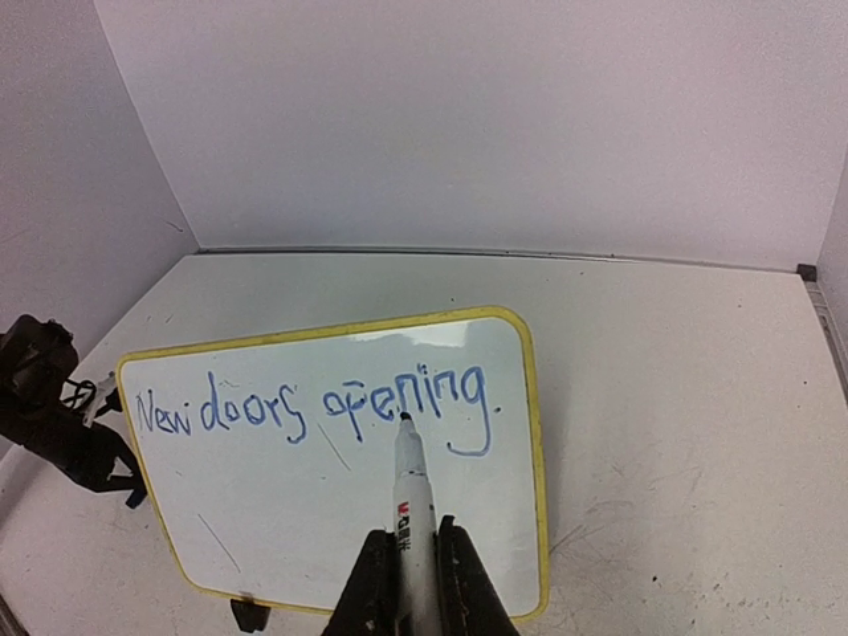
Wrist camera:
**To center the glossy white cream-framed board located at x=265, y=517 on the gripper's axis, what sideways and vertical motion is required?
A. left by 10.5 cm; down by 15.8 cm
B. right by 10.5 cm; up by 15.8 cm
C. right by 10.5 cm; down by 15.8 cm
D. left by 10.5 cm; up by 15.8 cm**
A

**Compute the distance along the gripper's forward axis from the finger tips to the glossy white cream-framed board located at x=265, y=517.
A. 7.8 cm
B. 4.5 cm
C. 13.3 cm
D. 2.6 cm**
C

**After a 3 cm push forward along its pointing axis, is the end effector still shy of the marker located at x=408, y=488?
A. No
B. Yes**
A

